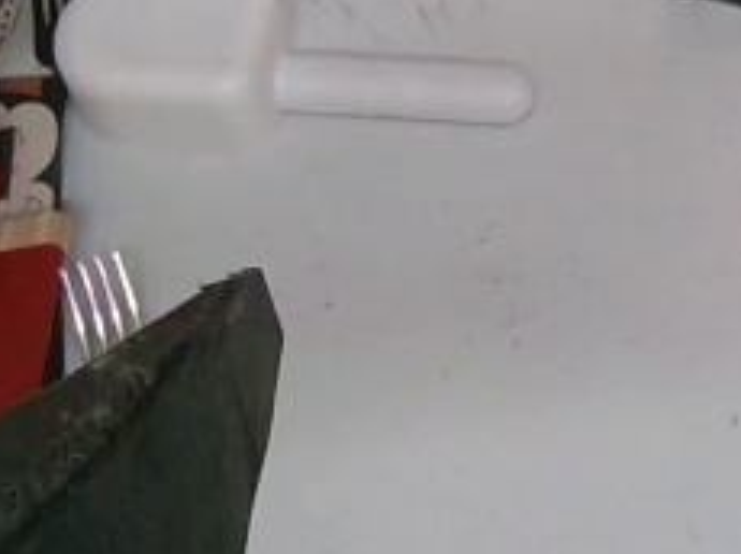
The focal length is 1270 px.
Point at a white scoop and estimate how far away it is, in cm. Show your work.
Position in the image: (172, 56)
Opposite edges: (56, 59), (449, 59)
Size in pixels = 449 − 56 = 393 px
Physical size ≈ 15.1 cm
Depth = focal length × physical size ÷ size in pixels = 1270 × 15.1 ÷ 393 = 48.8 cm
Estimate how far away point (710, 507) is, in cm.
41.4
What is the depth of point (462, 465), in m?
0.43
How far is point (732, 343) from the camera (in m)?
0.45
